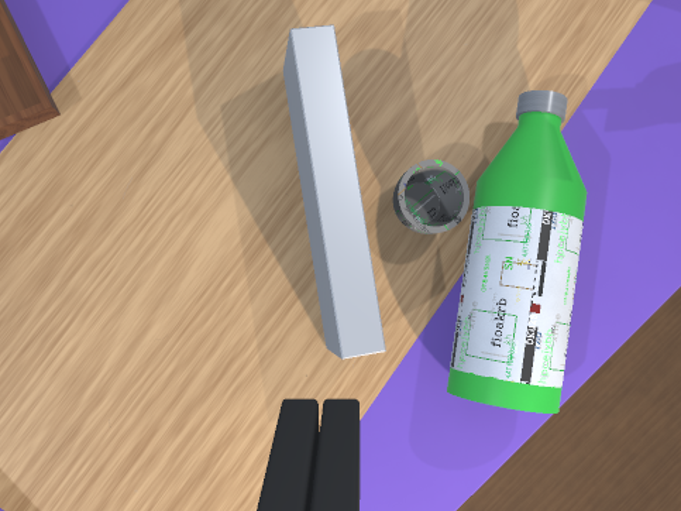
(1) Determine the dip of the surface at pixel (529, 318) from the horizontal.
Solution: ~8 deg
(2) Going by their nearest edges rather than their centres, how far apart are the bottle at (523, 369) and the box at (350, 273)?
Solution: ~0.05 m
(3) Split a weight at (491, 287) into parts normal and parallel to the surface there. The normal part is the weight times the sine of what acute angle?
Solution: ~41 deg
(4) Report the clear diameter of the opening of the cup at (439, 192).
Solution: ~0.04 m
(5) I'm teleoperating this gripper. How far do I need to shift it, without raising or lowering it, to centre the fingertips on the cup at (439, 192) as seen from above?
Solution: ~0.13 m
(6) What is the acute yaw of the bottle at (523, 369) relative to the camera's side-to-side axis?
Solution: ~81 deg
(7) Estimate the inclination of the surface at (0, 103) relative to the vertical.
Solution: ~90 deg
